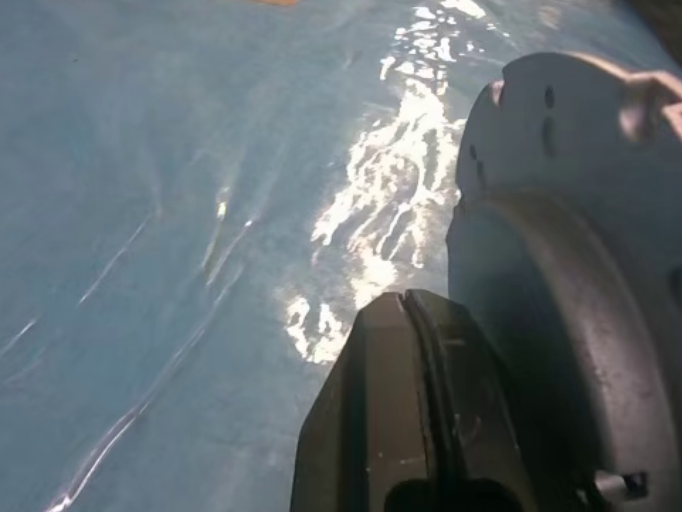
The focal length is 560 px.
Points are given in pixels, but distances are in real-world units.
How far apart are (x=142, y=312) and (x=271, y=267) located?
0.05 meters

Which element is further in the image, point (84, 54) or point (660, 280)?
point (84, 54)

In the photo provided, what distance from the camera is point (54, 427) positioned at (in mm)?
140

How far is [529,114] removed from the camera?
0.09 metres

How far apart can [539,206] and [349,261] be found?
5.07 inches

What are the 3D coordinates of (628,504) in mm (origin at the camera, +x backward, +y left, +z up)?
(-62, -33, -29)

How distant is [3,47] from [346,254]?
213mm

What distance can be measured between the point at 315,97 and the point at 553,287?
250 millimetres

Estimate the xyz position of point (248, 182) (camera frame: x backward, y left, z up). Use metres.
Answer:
(-0.232, 0.038, 0.031)

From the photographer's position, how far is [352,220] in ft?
0.74

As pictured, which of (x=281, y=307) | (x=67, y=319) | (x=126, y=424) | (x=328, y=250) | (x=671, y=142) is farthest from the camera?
(x=328, y=250)

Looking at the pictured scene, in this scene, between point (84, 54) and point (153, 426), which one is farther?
point (84, 54)

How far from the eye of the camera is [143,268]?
0.18 metres

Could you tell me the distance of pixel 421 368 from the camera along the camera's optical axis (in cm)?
7.3

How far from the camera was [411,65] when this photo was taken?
1.163 feet

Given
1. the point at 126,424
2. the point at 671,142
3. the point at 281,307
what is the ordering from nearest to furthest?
the point at 671,142
the point at 126,424
the point at 281,307

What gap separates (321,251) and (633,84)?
0.491 ft

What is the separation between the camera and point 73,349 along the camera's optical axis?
15.7 cm

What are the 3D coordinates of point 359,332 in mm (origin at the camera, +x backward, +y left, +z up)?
(-80, -3, -11)

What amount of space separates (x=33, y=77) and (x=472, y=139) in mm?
237

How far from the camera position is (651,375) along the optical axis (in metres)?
0.07

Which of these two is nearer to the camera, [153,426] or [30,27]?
[153,426]

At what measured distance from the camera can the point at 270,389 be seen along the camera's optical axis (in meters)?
0.16
